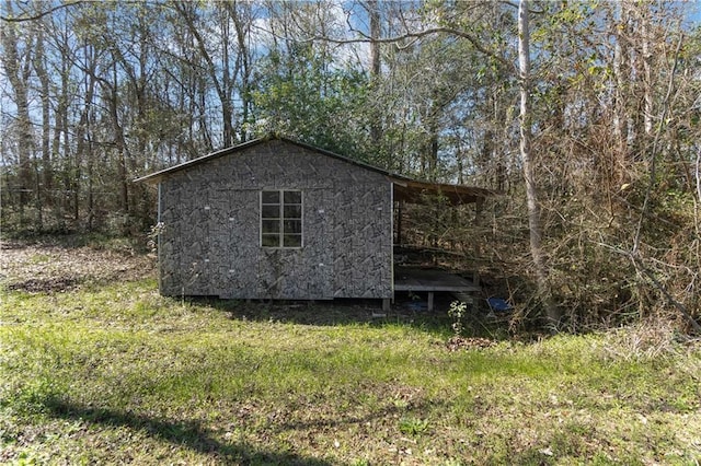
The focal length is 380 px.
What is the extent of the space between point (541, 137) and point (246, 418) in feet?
18.8

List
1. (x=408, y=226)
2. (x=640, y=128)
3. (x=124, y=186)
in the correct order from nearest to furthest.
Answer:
(x=640, y=128), (x=408, y=226), (x=124, y=186)

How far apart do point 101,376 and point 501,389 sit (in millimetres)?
4154

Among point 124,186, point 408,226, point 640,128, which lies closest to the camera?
point 640,128

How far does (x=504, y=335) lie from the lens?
636cm

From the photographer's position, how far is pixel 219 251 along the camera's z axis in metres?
7.60

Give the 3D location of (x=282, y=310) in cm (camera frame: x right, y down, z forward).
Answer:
(-134, 152, 741)

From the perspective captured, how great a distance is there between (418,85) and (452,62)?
1316mm

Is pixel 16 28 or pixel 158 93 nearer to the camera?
pixel 16 28

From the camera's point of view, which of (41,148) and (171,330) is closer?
(171,330)

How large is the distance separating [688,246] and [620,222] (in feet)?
2.55

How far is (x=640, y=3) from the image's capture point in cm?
460

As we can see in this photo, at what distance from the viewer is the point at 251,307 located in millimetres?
7434

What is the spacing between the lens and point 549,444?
296 cm

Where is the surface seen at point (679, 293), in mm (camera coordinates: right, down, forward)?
(4177, 771, 4789)

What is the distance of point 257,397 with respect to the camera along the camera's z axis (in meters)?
3.65

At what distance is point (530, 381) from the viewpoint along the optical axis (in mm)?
4164

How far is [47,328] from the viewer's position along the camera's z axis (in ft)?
18.3

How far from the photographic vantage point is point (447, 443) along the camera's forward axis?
2.99 meters

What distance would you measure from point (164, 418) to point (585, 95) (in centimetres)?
661

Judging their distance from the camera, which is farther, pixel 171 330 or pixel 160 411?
pixel 171 330

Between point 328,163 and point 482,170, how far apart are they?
177 inches

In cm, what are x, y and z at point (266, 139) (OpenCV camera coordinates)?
(-163, -182, 734)
